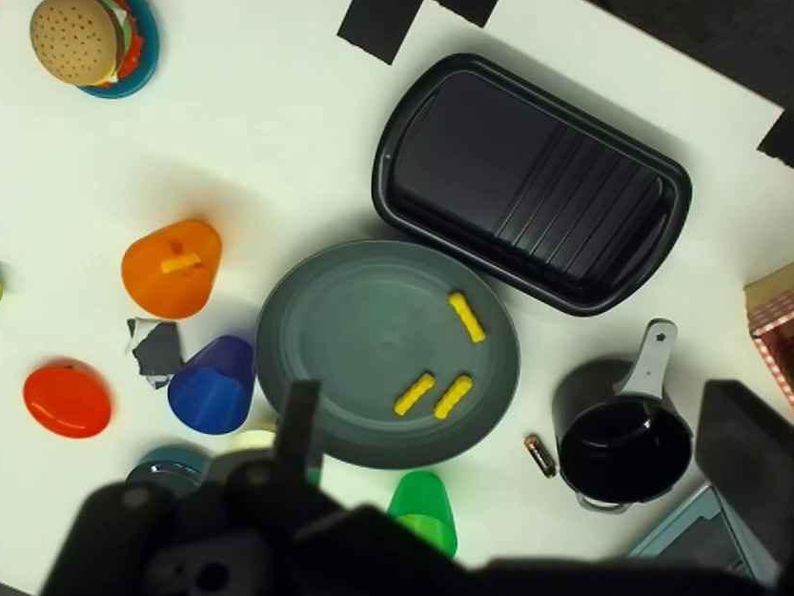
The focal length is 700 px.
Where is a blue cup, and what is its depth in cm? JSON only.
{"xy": [210, 396], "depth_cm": 64.9}
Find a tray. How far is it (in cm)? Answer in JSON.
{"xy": [483, 149], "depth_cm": 57.9}
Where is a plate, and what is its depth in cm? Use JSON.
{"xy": [350, 331], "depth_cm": 67.9}
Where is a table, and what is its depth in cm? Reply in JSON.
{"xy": [254, 141], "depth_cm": 60.6}
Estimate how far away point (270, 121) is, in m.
0.597
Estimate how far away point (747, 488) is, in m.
0.139
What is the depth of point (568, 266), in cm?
61.7
